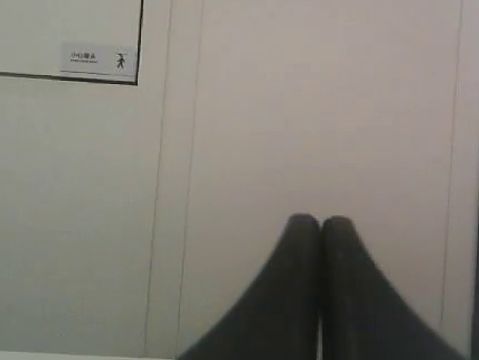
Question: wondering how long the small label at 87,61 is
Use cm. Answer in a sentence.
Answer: The object referred to as the small label at 87,61 is roughly 10.1 cm long.

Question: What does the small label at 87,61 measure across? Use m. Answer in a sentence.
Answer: The estimated width of the small label at 87,61 is 0.044 m.

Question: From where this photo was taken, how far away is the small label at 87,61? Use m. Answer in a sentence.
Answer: The small label at 87,61 has a depth from the camera of 0.777 m.

